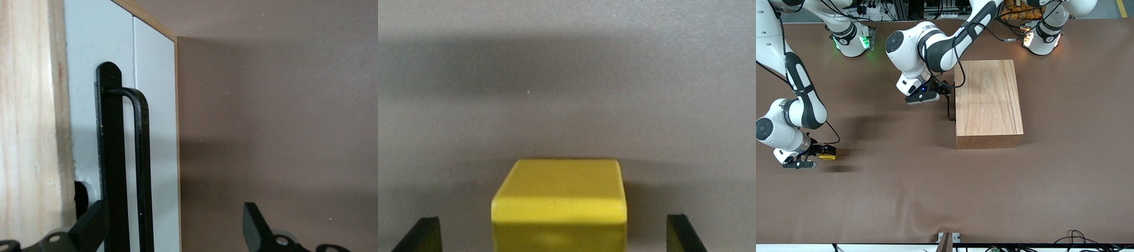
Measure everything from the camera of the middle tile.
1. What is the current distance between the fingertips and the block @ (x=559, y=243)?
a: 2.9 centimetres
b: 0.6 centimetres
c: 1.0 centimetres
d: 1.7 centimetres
a: 2.9 centimetres
